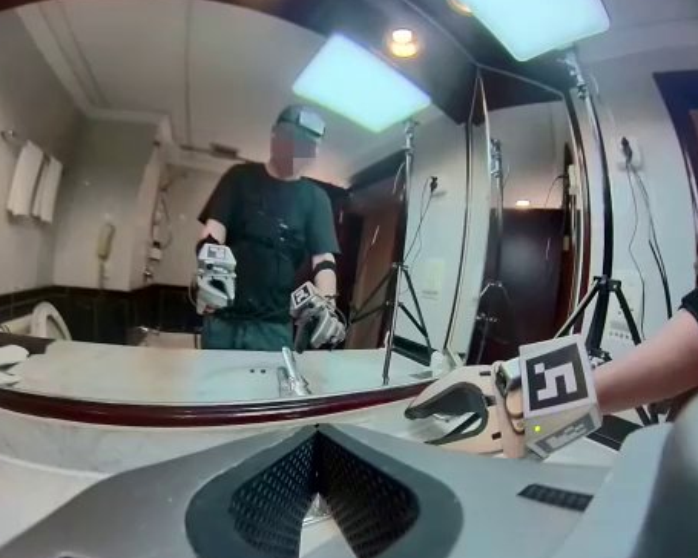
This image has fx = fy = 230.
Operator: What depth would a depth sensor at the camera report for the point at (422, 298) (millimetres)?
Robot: 1083
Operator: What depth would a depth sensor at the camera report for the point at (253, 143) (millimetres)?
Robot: 1707
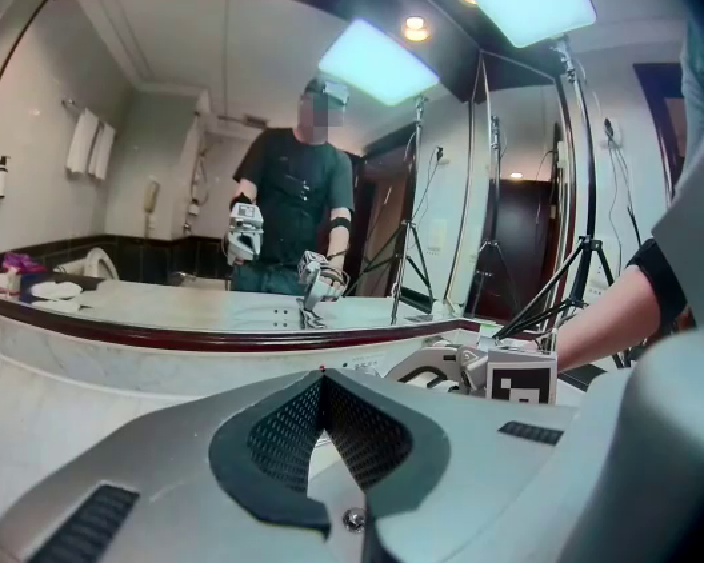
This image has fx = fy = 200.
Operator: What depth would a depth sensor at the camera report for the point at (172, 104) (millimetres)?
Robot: 816
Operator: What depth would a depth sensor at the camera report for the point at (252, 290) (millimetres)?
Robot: 840
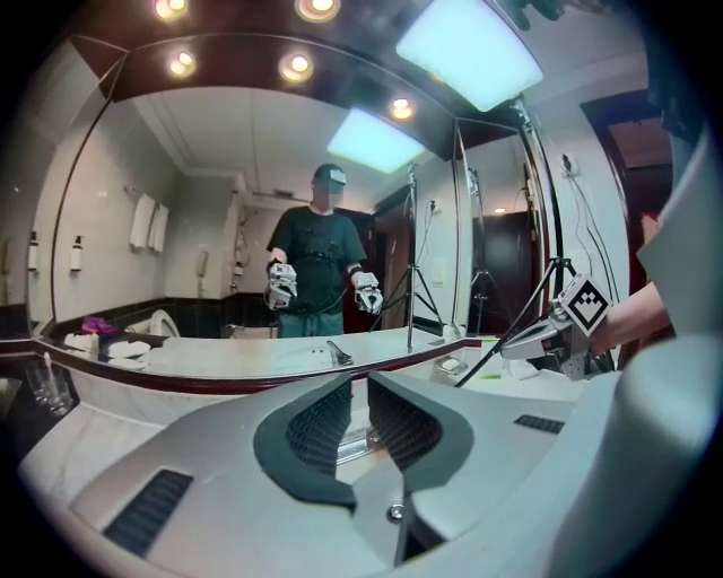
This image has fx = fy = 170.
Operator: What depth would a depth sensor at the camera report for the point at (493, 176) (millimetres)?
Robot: 698
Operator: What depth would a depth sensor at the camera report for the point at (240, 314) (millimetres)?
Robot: 1921
